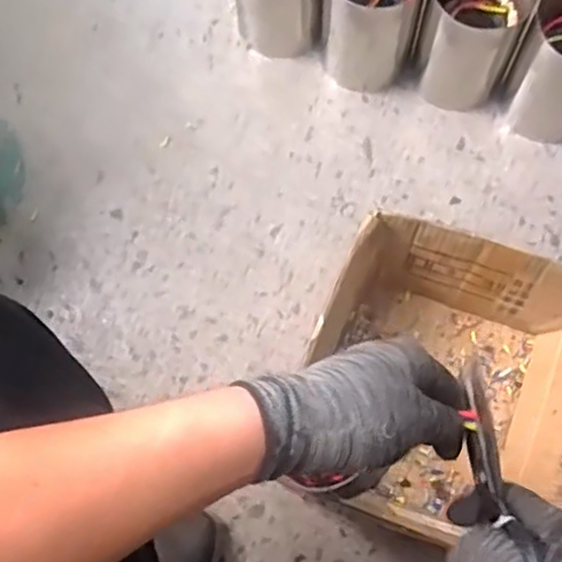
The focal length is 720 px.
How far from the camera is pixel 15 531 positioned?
0.310 meters

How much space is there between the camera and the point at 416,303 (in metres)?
0.853

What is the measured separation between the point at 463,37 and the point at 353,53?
0.459 feet

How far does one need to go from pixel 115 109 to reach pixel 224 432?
70.3cm

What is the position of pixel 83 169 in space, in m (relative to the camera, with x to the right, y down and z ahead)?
(-0.251, -0.139, 0.934)

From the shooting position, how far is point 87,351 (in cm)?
85.4

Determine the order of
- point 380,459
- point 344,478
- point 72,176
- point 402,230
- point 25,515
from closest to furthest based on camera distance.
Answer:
point 25,515 < point 380,459 < point 344,478 < point 402,230 < point 72,176

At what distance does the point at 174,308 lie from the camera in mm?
881

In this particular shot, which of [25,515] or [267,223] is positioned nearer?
[25,515]

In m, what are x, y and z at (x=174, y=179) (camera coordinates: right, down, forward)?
(-0.136, -0.127, 0.938)

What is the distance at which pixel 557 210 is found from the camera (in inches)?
35.76

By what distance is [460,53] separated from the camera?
0.882m

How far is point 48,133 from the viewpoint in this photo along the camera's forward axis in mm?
953

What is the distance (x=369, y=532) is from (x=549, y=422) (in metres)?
0.231

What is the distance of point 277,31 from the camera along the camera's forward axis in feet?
3.143

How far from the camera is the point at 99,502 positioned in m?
0.330

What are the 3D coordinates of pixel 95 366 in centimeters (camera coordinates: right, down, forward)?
(-21.8, 10.2, 84.6)

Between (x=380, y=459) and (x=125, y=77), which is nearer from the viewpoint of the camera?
(x=380, y=459)

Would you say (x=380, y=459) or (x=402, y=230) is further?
(x=402, y=230)

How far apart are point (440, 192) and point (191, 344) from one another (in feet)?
1.198

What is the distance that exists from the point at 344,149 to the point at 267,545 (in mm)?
498

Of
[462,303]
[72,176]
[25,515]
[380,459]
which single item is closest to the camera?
[25,515]

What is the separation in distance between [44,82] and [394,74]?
457 mm
